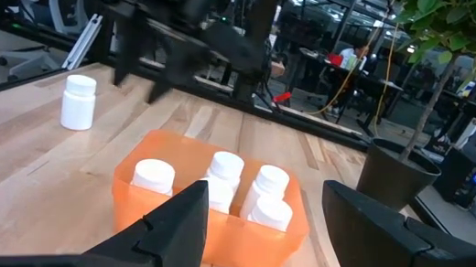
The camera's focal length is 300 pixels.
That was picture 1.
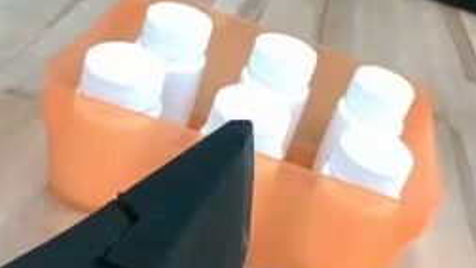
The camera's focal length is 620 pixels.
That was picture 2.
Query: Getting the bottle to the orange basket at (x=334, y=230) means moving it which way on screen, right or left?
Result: Right.
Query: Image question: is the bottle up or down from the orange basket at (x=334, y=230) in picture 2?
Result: Up.
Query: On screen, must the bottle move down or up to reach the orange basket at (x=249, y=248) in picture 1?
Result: Down.
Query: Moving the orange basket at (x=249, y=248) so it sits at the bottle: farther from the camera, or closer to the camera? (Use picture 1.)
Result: Farther.
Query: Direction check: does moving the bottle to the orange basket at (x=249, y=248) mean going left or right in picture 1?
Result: Right.
